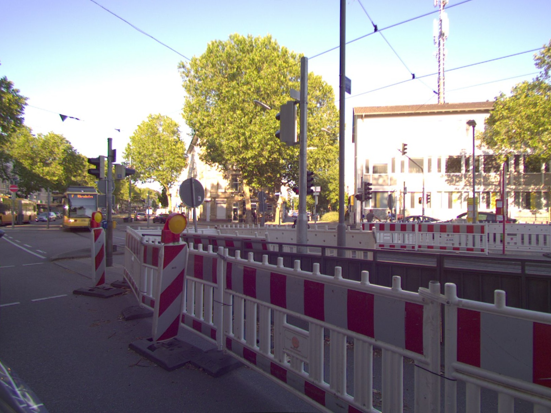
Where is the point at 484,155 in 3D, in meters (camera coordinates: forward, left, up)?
(35.51, -21.81, 5.21)

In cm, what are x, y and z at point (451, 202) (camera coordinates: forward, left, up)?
(3656, -1888, 37)

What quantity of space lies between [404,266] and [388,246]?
20.1 feet

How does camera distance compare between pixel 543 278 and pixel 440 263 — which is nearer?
pixel 543 278

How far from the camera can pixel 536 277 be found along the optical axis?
7.72m

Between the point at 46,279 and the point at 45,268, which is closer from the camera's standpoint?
the point at 46,279

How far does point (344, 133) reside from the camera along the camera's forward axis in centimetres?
451

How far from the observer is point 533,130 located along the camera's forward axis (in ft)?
85.6

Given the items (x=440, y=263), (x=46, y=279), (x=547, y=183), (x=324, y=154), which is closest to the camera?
(x=46, y=279)

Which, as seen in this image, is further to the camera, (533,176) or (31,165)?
(31,165)

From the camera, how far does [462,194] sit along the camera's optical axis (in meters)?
36.0

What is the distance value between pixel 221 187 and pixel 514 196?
3810 centimetres

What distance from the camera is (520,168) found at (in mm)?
34799

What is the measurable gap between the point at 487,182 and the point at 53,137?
237 ft

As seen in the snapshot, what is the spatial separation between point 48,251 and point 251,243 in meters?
11.2

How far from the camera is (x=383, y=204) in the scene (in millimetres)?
37903

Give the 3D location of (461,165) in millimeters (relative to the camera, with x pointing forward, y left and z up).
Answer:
(35966, -19702, 4247)

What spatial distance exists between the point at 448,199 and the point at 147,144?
4694cm

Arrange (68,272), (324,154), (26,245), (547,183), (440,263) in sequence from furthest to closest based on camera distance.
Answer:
(324,154) → (547,183) → (26,245) → (440,263) → (68,272)

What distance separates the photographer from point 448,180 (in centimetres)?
3612

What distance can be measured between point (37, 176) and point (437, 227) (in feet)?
230

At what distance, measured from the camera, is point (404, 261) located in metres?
10.2

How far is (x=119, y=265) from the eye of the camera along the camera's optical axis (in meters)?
9.25
